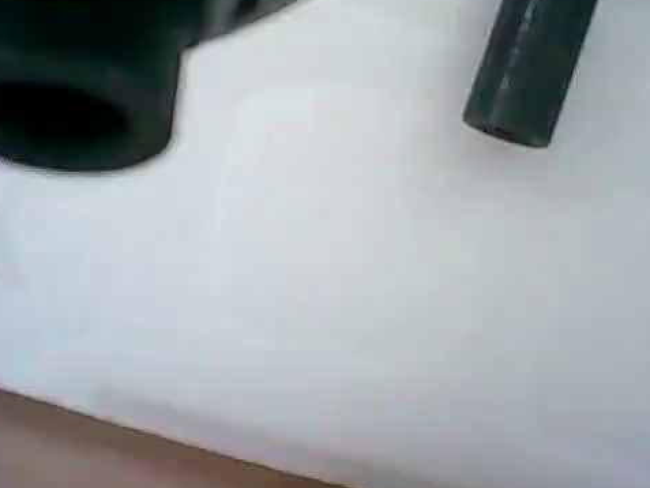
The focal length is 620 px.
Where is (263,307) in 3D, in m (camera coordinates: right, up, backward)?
(-0.028, -0.029, -0.282)

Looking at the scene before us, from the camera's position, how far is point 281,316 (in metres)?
0.282

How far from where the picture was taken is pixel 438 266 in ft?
0.931

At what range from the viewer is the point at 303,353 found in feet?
0.925

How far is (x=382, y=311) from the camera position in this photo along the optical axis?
0.928 feet

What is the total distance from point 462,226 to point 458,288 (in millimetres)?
28

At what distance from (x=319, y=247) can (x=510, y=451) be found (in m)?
0.126

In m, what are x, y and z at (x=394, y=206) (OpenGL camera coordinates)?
(0.032, 0.017, -0.284)

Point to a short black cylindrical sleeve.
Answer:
(533, 53)

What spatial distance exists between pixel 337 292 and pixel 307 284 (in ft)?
0.046

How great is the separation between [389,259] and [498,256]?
51mm

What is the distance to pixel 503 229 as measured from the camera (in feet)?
0.935

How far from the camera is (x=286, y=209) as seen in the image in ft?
0.929

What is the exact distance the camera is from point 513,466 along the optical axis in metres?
0.282

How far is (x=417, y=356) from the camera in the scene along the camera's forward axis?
0.282m
